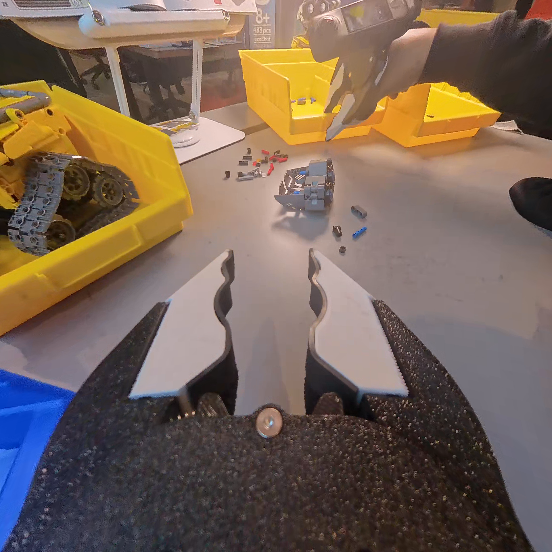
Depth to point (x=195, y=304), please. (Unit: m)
~0.092 metres

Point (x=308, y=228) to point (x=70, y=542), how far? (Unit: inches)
~11.3 inches

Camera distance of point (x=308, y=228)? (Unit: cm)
~29.4 centimetres

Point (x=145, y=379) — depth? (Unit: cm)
~6.5 centimetres

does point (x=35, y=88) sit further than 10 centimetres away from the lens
yes

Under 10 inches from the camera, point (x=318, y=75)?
no

